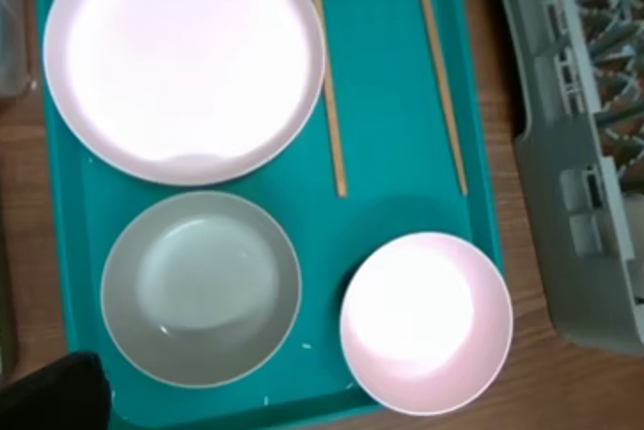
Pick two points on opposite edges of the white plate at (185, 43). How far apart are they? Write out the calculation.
True size ~ 18.3 cm
Edge pixels: (46, 42), (323, 65)
Size in the image = sqrt((323 - 46)**2 + (65 - 42)**2) = 278 px
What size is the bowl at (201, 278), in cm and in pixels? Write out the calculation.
True size ~ 12.3 cm
Edge pixels: (102, 289), (300, 289)
Size in the image = 300 - 102 = 198 px
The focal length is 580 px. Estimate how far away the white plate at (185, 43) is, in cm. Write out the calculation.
Depth = focal length * true size / size in the image = 580 * 18.3 / 278 = 38.2 cm
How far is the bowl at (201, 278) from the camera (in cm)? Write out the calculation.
Depth = focal length * true size / size in the image = 580 * 12.3 / 198 = 36.0 cm
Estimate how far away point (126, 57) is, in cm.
40.1
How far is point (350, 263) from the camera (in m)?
0.423
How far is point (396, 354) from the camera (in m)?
0.414
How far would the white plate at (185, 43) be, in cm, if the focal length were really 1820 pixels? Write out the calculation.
Depth = focal length * true size / size in the image = 1820 * 18.3 / 278 = 119.8 cm
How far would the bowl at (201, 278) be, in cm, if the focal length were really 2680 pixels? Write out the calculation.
Depth = focal length * true size / size in the image = 2680 * 12.3 / 198 = 166.5 cm
